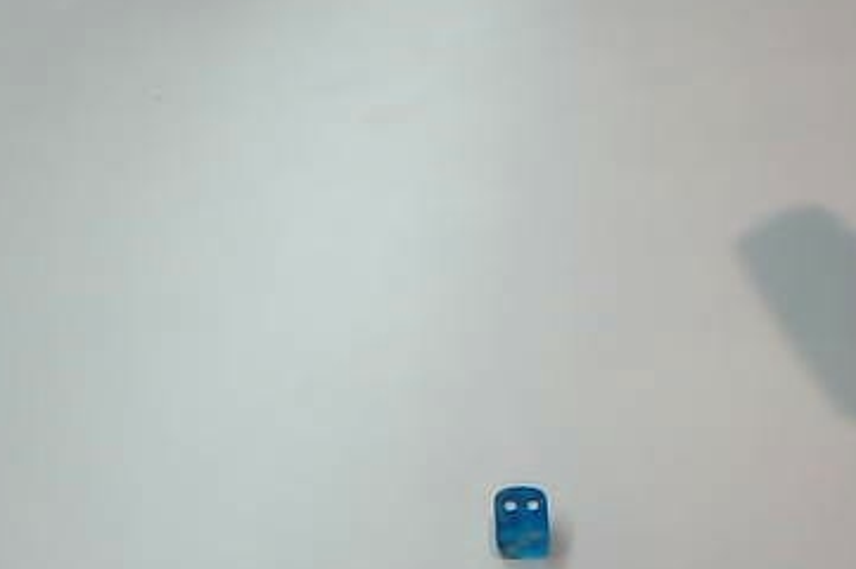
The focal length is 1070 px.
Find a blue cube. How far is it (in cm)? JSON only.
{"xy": [522, 513], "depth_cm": 23.5}
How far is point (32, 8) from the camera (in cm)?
49.5
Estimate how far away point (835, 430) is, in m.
0.258
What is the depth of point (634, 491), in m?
0.251
